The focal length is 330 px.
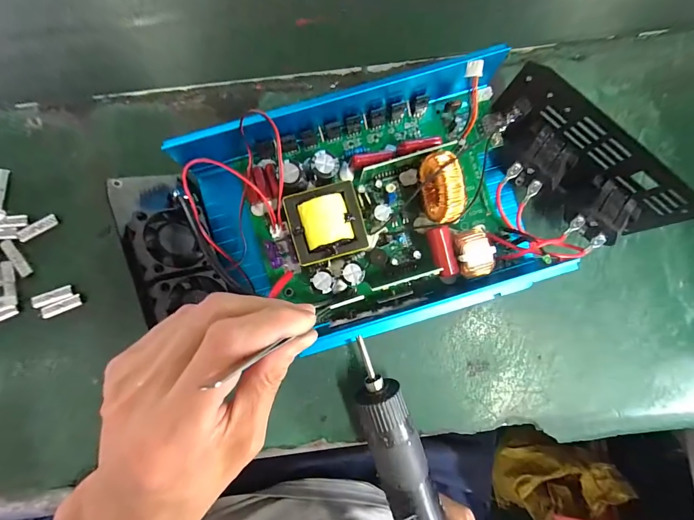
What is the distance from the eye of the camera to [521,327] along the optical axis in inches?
9.72

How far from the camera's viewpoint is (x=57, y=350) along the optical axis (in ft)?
0.807

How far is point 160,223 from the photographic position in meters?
0.197

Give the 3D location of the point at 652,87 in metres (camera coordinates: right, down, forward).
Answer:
(0.231, -0.130, 0.246)

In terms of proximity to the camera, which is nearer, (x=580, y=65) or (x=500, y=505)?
(x=580, y=65)

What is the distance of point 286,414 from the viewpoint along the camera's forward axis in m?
0.240

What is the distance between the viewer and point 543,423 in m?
0.245

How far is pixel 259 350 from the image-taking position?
0.134 m

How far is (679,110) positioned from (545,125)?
0.417ft

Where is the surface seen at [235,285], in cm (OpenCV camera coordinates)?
(-7.6, 1.7, 22.1)

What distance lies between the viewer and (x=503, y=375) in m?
0.245

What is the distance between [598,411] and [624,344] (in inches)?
2.11

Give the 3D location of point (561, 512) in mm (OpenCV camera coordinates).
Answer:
(548, 646, 835)

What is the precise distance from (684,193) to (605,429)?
175 millimetres

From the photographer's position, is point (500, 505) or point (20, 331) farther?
point (500, 505)

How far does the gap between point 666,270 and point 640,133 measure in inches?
4.17

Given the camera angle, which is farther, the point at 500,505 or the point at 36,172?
the point at 500,505

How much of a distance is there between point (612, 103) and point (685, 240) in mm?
116

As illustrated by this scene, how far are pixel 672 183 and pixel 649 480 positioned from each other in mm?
936

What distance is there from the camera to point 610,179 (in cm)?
21.5

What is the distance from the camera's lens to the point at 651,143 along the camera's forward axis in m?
0.248
